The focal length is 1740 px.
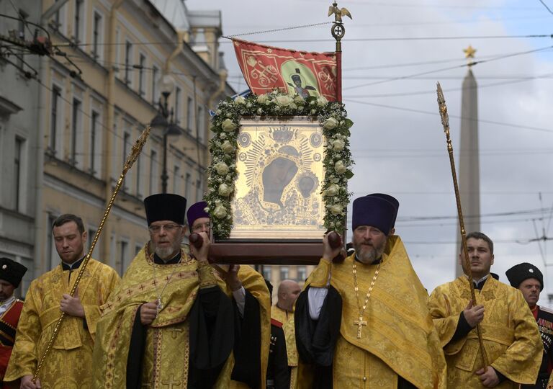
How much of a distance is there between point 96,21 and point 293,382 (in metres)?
37.2

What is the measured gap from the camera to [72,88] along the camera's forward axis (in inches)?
1885

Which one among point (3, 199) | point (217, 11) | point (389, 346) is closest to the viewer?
point (389, 346)

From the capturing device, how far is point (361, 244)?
12327 millimetres

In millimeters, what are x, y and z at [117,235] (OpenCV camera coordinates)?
(-4965, 1289, 54249)

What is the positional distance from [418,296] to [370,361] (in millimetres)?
629

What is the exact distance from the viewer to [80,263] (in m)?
14.2

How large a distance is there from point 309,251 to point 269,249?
10.9 inches

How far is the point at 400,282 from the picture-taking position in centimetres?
1229

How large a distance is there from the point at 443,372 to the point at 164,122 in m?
23.4

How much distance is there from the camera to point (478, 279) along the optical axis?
45.7 ft

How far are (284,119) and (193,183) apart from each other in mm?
56884

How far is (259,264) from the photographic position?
40.9 feet

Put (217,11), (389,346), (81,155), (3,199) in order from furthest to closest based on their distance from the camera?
(217,11) > (81,155) > (3,199) > (389,346)

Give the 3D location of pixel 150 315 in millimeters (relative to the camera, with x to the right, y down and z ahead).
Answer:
(-900, 869, 12479)

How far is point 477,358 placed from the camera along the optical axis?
1340 centimetres

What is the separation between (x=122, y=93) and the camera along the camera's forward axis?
54943 mm

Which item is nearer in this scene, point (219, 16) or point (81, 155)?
point (81, 155)

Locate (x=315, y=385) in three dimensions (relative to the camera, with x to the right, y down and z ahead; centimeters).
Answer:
(27, 135, 1235)

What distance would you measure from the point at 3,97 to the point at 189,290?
90.7ft

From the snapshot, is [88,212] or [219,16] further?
[219,16]

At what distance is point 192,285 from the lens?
12631mm
